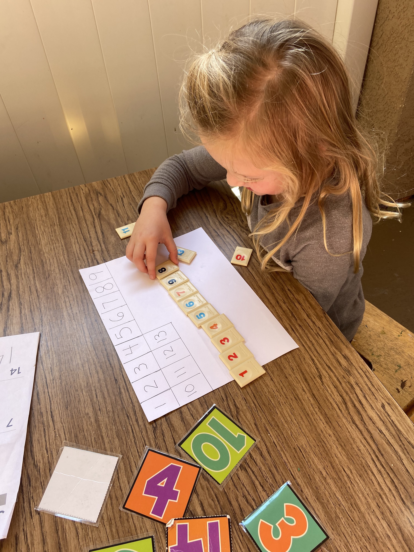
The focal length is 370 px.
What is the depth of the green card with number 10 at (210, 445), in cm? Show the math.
Opposite edges: (196, 423), (239, 462)
Physical span ≈ 7.2 cm
Apparent span = sqrt((239 - 196)^2 + (462 - 423)^2) = 58 px
Distance from the camera = focal length * physical span / apparent span = 370 * 7.2 / 58 = 45.9 cm
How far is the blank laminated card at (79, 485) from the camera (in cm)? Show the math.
Opposite edges: (89, 450), (66, 518)
Physical span ≈ 8.5 cm
Apparent span = sqrt((89 - 66)^2 + (518 - 450)^2) = 72 px
Distance from the camera = focal length * physical span / apparent span = 370 * 8.5 / 72 = 43.7 cm
